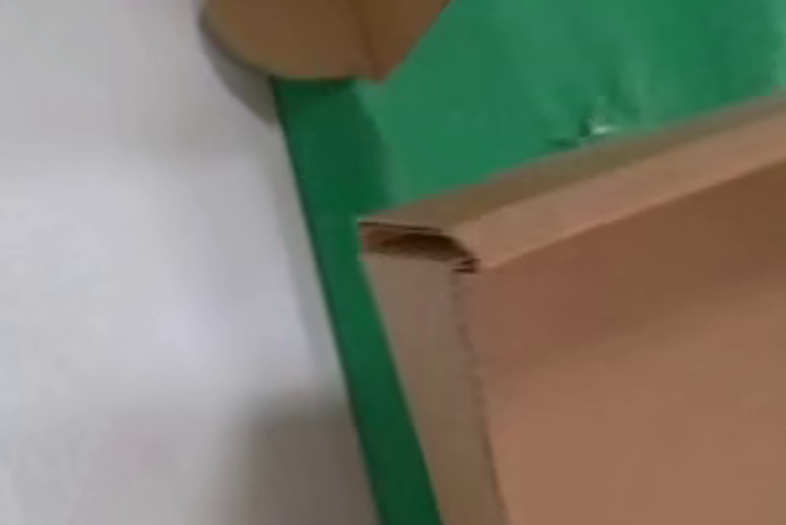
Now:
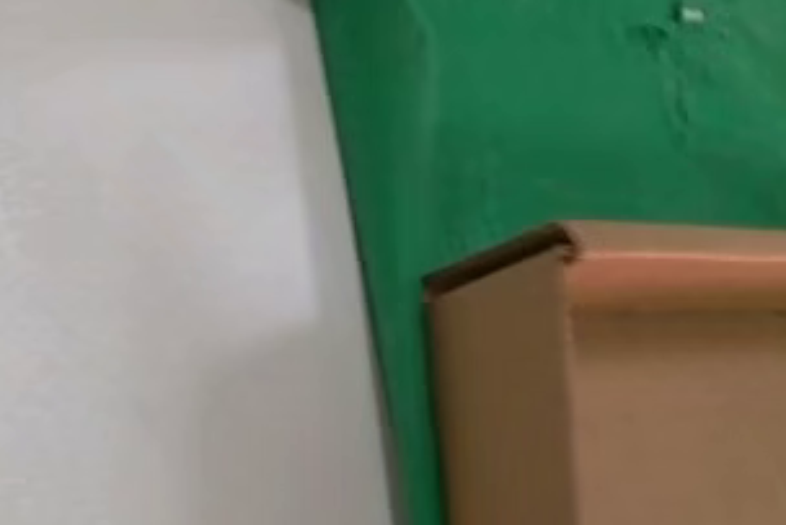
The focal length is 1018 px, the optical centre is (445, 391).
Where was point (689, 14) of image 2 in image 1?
[597, 129]
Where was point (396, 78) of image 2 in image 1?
[354, 178]
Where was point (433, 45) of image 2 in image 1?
[383, 153]
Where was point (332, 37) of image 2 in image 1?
[299, 148]
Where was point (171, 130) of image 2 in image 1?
[169, 222]
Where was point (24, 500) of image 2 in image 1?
[53, 523]
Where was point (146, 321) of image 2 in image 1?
[152, 376]
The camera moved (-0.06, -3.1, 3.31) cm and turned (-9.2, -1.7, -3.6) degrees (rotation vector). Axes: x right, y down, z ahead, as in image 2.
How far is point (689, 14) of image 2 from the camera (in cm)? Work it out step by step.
Same point in image 1: (597, 129)
Lens distortion: small
With the camera's turn undone = (597, 129) rotated by (9.2, 1.7, 3.6) degrees = (660, -44)
Shift in y = -44 - 14 = -58 px
Pixels from centre = -44 - 391 = -435 px
Depth = (focal length * move down - pixels from centre * move ahead) / shift = (1018 * (-3.1) - (-435) * 3.31) / (-58) = (-3155.8 - (-1439.85)) / (-58) = -1715.95 / (-58) = 29.6 cm
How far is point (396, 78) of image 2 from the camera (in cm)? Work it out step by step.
Same point in image 1: (354, 178)
Lens distortion: small
With the camera's turn undone = (354, 178) rotated by (9.2, 1.7, 3.6) degrees = (400, -4)
Shift in y = -4 - 78 = -82 px
Pixels from centre = -4 - 391 = -395 px
Depth = (focal length * move down - pixels from centre * move ahead) / shift = (1018 * (-3.1) - (-395) * 3.31) / (-82) = (-3155.8 - (-1307.45)) / (-82) = -1848.35 / (-82) = 22.5 cm
